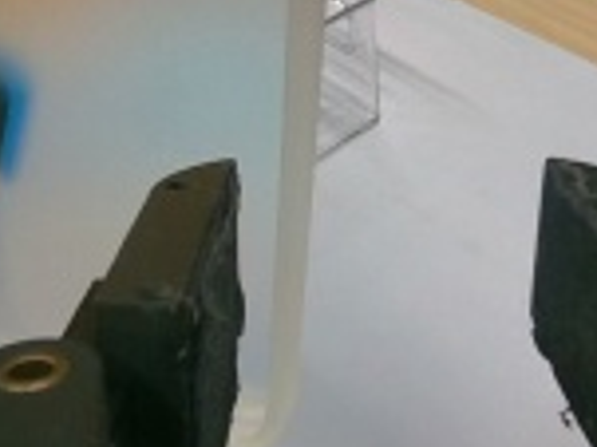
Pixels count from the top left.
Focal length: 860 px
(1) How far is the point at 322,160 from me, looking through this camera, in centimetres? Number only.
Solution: 41
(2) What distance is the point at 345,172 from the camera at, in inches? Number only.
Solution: 16
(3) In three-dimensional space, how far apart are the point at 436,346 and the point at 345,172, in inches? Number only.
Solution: 4
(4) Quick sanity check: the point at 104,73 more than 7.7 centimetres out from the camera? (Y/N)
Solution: Y.
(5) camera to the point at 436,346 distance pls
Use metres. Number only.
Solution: 0.33
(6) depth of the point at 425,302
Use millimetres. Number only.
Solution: 345
